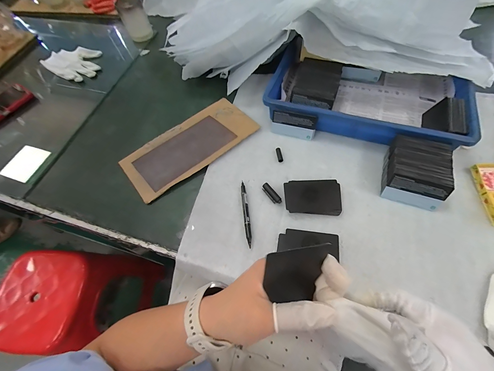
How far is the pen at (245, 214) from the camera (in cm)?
40.4
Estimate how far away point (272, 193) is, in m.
0.411
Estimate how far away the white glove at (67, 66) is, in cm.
66.4
